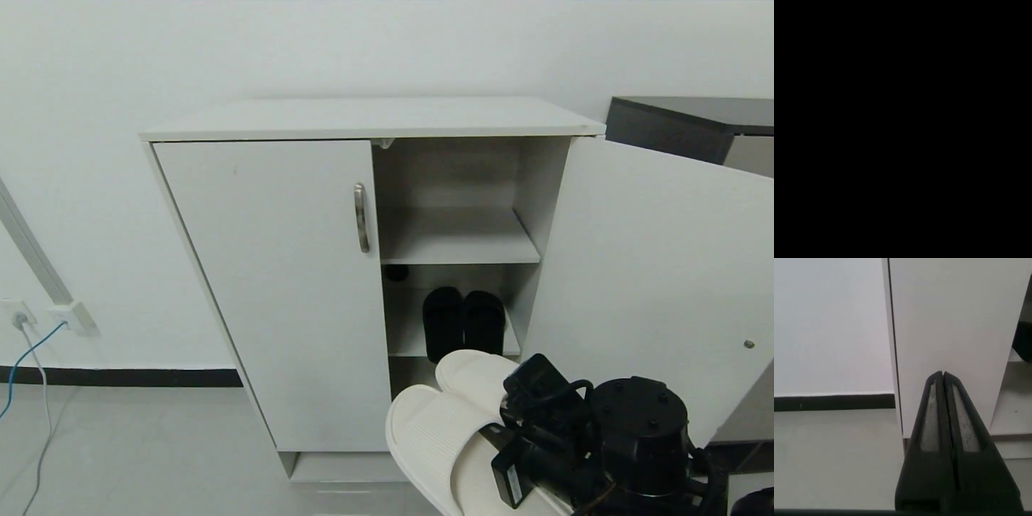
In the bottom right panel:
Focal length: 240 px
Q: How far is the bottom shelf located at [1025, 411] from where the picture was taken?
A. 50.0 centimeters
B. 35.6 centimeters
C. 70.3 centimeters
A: C. 70.3 centimeters
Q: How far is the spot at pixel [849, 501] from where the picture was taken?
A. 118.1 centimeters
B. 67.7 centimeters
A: B. 67.7 centimeters
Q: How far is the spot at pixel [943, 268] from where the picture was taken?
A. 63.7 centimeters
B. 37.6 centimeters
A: B. 37.6 centimeters
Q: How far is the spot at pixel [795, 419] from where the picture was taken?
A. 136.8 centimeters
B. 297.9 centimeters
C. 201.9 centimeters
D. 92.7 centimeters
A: D. 92.7 centimeters
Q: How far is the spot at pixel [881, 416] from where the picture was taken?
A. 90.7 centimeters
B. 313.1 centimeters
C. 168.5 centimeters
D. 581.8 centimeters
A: A. 90.7 centimeters
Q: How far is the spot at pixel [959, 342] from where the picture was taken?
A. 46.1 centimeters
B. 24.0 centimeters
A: A. 46.1 centimeters
